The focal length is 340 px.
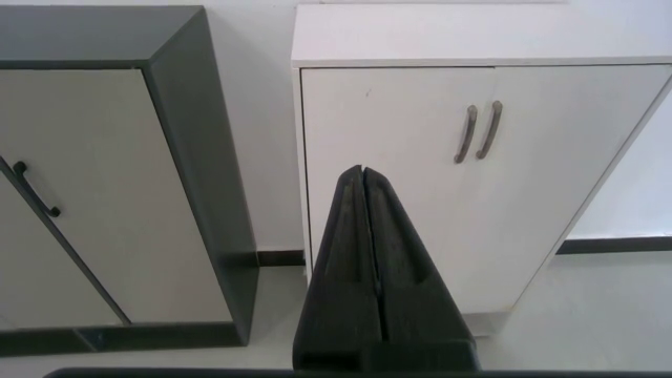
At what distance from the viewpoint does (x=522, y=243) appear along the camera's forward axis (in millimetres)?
657

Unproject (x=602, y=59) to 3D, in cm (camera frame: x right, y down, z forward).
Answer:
(33.7, -17.3, 42.5)

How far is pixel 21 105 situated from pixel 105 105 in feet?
0.342

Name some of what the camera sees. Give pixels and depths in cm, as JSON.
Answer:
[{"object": "white cabinet", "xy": [473, 179], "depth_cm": 54.2}]

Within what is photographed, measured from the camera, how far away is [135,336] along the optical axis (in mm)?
866

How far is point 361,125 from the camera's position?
0.470 metres

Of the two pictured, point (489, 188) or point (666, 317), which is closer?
point (489, 188)

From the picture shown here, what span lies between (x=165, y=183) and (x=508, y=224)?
23.26 inches

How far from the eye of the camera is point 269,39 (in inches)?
25.51

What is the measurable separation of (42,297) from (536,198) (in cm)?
98.3

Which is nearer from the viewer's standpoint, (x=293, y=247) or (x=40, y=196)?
(x=40, y=196)

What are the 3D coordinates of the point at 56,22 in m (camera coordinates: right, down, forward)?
(-0.425, -0.263, 0.511)

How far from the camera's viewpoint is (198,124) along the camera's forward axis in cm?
57.0

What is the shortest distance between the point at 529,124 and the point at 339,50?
0.941 ft

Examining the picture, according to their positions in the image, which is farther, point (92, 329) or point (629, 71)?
point (92, 329)

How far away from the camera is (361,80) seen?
429 mm

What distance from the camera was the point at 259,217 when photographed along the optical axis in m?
0.951

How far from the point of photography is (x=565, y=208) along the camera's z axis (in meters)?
0.599
